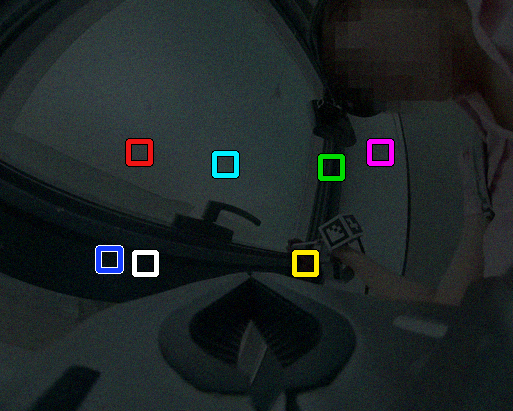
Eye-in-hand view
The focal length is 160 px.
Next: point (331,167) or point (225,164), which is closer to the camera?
point (225,164)
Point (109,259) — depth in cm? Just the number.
13.4
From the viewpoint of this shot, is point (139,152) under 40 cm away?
Yes
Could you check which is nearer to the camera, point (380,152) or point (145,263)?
point (145,263)
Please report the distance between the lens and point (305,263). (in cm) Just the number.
45.0
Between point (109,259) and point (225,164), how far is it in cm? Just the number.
25.9
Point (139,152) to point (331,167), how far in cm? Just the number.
61.1
